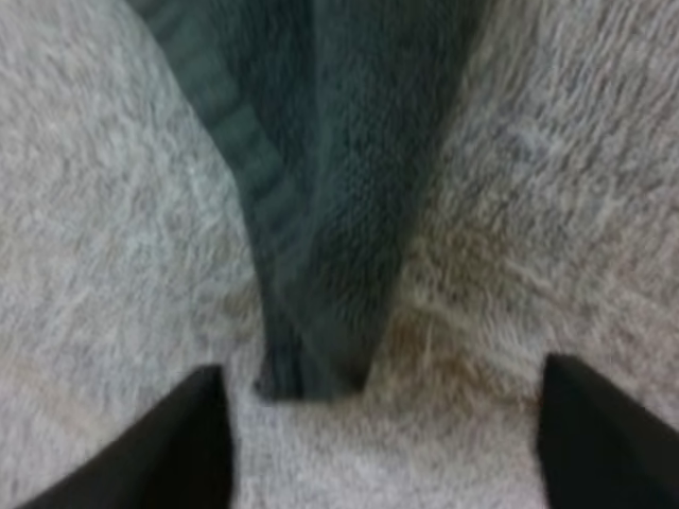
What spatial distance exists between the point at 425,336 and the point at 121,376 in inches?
3.48

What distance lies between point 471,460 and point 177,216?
0.099 metres

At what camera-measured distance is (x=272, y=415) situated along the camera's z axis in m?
0.174

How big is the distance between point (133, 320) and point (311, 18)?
97mm

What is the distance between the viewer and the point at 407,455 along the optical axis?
0.165 m

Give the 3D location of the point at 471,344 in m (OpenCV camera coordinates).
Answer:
(0.031, 0.020, 0.160)

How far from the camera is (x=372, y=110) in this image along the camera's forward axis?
129 mm

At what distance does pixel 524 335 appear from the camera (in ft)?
0.514

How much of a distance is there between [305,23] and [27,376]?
0.129m

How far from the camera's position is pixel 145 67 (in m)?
0.166

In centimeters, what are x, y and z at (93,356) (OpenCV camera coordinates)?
(-7.2, 2.6, 18.6)

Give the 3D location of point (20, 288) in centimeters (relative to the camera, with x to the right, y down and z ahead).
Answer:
(-9.2, 0.7, 18.4)

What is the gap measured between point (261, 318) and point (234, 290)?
1.1 cm

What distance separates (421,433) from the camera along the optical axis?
163 mm

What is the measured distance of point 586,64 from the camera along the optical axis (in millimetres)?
147

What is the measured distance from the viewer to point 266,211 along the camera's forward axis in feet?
0.498

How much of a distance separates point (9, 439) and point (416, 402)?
0.396ft

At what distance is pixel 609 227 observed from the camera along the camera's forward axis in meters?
0.150
